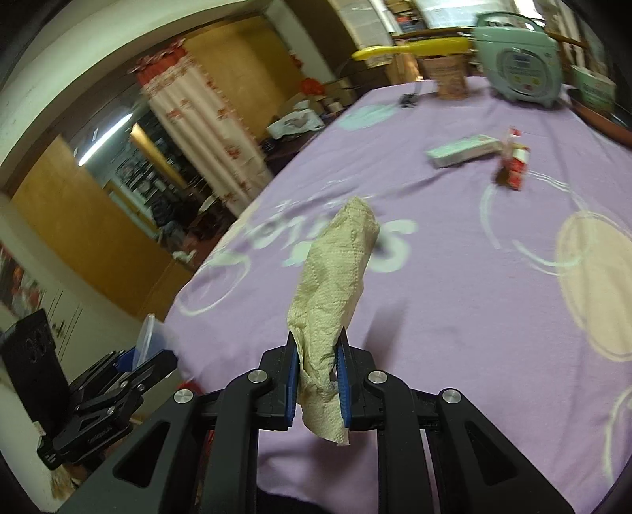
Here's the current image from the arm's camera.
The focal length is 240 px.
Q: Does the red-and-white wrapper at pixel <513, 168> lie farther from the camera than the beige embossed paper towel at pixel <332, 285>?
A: Yes
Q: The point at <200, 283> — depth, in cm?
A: 36.2 cm
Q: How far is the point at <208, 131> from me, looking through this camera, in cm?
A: 143.9 cm
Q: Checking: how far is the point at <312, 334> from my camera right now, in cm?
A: 10.4 cm
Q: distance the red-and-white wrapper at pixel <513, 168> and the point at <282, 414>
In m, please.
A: 0.313 m
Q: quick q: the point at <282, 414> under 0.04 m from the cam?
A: No
